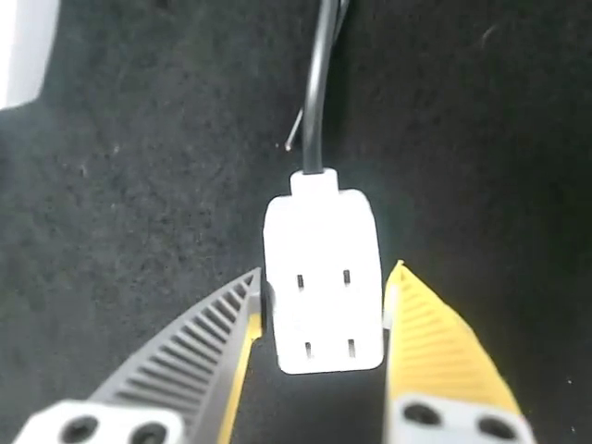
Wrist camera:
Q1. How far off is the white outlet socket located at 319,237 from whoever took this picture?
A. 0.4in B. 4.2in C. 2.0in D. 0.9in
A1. B

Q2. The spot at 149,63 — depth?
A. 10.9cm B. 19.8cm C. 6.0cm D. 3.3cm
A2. A

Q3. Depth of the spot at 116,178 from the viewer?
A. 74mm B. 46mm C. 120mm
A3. C

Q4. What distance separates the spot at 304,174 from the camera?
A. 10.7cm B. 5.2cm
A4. A

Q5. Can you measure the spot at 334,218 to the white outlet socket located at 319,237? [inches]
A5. 0.2in

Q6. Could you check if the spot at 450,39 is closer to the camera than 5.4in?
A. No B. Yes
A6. B

